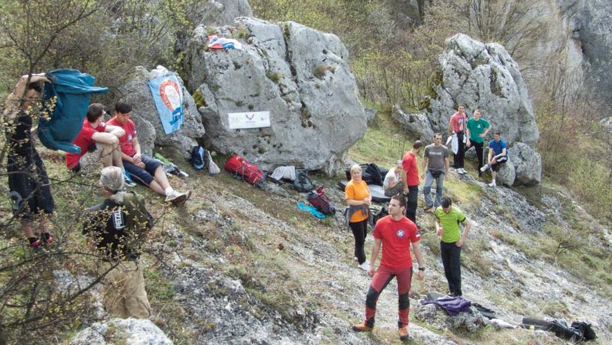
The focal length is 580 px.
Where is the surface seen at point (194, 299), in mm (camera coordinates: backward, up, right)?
(-6326, -1383, -1216)

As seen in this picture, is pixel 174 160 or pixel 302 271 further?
pixel 174 160

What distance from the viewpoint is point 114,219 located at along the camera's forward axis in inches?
197

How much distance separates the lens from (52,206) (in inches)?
225

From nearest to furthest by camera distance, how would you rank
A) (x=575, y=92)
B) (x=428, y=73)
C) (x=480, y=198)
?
(x=480, y=198), (x=428, y=73), (x=575, y=92)

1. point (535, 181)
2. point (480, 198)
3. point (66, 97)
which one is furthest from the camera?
point (535, 181)

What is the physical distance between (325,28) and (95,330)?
2211 cm

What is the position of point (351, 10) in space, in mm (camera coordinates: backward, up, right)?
(-34622, 9732, 2731)

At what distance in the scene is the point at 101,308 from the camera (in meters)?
5.47

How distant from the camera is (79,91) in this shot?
5828 mm

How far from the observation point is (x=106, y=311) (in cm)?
536

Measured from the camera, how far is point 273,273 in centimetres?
753

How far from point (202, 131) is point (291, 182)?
222 centimetres

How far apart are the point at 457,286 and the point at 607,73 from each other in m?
36.8

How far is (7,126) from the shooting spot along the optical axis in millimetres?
3688

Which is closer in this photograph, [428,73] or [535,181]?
[535,181]

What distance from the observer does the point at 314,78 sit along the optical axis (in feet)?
43.5

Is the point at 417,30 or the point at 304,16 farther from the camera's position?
the point at 417,30

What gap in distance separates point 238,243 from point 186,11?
7972mm

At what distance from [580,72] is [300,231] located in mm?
30012

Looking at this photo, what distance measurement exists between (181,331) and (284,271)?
2106mm

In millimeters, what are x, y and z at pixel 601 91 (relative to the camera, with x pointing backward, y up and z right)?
(-39685, 5614, 20553)

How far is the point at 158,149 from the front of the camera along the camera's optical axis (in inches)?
437
